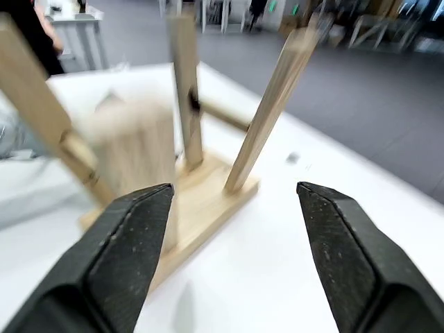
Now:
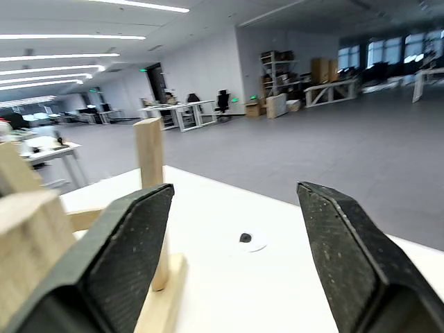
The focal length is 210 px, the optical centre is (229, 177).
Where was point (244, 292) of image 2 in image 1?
[294, 192]
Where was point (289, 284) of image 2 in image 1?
hidden
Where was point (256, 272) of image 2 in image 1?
hidden
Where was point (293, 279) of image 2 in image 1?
hidden
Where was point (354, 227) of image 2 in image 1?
on the gripper
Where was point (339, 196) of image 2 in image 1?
on the gripper
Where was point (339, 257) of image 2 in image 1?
on the gripper
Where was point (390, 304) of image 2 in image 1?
on the gripper
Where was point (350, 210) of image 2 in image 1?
on the gripper
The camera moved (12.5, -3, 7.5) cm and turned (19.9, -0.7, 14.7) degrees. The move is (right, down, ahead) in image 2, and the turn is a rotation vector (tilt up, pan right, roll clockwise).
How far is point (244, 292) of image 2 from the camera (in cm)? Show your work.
Same point in image 1: (294, 192)
Lens distortion: small
Corrected for the turn = (294, 192) rotated by (-19.9, 0.7, -14.7) degrees = (314, 250)
Disparity in x = 314 − 244 = 70 px
Pixels from centre = 314 − 229 = 85 px
Depth = (focal length × move right − pixels from centre × move ahead) / disparity = (210 × 12.5 − 85 × 7.5) / 70 = (2625 − 637.5) / 70 = 1987.5 / 70 = 28.4 cm
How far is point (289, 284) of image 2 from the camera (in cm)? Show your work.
Same point in image 1: hidden, so can't triangulate
Estimated depth ≈ 28.7 cm
